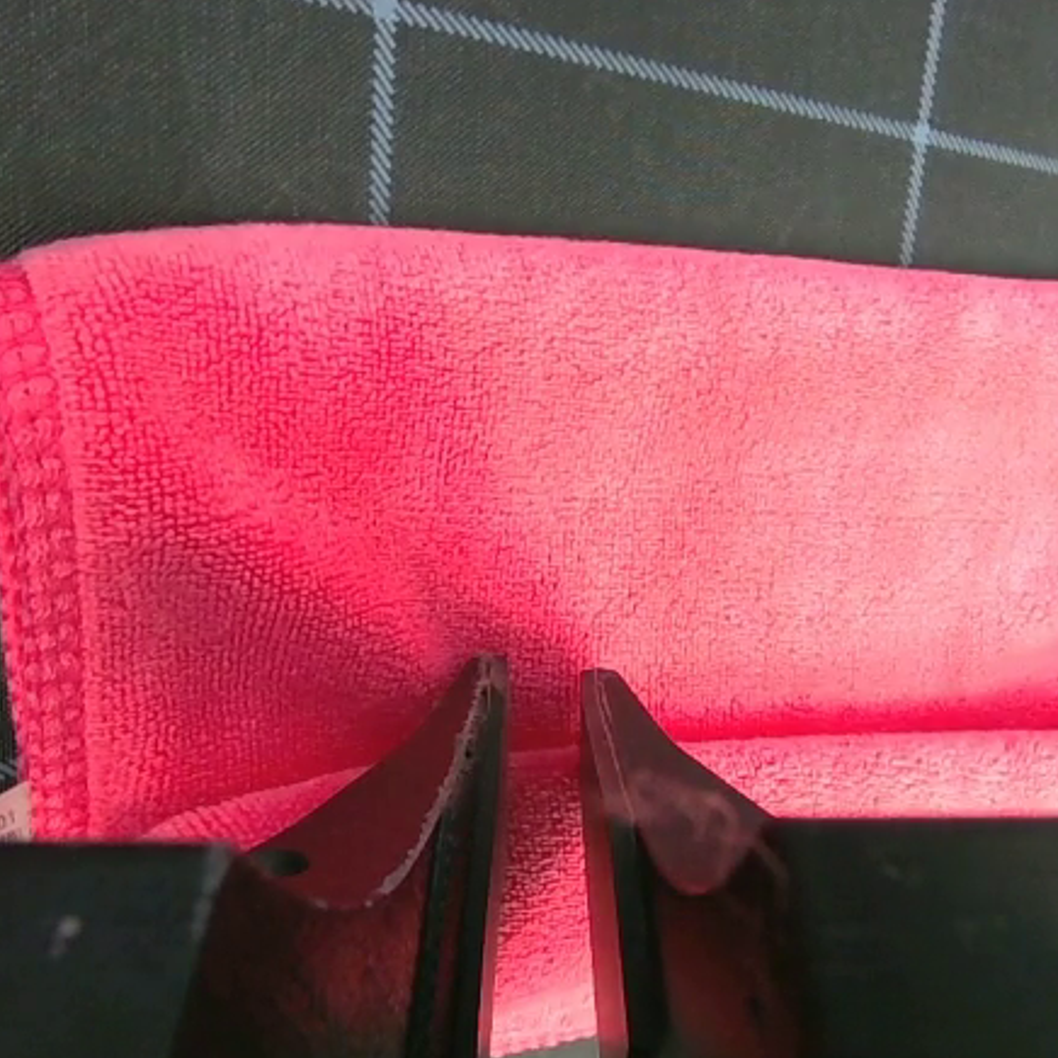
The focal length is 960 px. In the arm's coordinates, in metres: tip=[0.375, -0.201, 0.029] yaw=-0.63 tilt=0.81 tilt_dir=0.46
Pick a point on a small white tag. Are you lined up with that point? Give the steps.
Small white tag: at (3, 818)
Going straight down, the gripper lands at: (532, 681)
Offset right in the picture ~ -0.075 m
Offset up in the picture ~ -0.010 m
Picture right, in the arm's axes = (cos(yaw), sin(yaw)) = (cos(-0.63), sin(-0.63)) = (0.808, -0.589)
Picture up, in the arm's axes = (-sin(yaw), cos(yaw)) = (0.589, 0.808)
Move = offset right * picture right + offset up * picture up = -0.075 * (0.808, -0.589) + (-0.010) * (0.589, 0.808) = (-0.066, 0.036) m
Target = tip + move = (0.375, -0.201) + (-0.066, 0.036) = (0.309, -0.165) m
Distance to move = sqrt((-0.066)**2 + 0.036**2) = 0.075 m
Lined up (within 0.02 m)? 0.075 >= 0.02, so no
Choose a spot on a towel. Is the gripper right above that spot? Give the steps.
Towel: at (925, 542)
Going straight down, the gripper lands at: (532, 681)
Offset right in the picture ~ 0.082 m
Offset up in the picture ~ 0.018 m
Picture right, in the arm's axes = (cos(yaw), sin(yaw)) = (cos(-0.63), sin(-0.63)) = (0.808, -0.589)
Picture up, in the arm's axes = (-sin(yaw), cos(yaw)) = (0.589, 0.808)
Move = offset right * picture right + offset up * picture up = 0.082 * (0.808, -0.589) + 0.018 * (0.589, 0.808) = (0.077, -0.034) m
Target = tip + move = (0.375, -0.201) + (0.077, -0.034) = (0.452, -0.235) m
Distance to move = sqrt(0.077**2 + (-0.034)**2) = 0.084 m
Lined up (within 0.02 m)? 0.084 >= 0.02, so no
